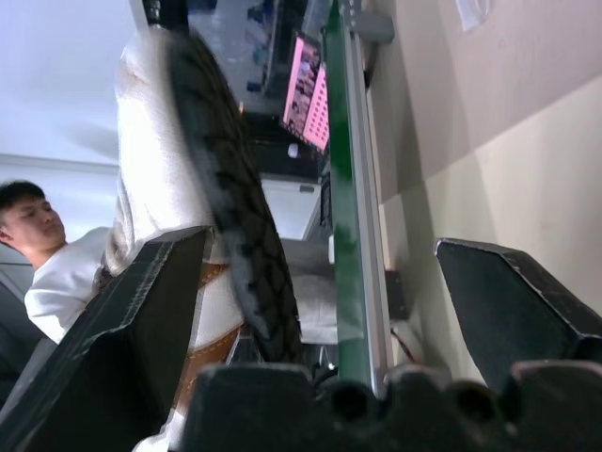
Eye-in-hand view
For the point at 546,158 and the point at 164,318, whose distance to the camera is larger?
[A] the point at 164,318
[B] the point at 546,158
[B] the point at 546,158
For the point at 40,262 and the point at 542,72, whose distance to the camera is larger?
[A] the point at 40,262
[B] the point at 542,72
[A] the point at 40,262
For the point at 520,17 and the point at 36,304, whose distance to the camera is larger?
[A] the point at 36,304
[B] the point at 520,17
[A] the point at 36,304
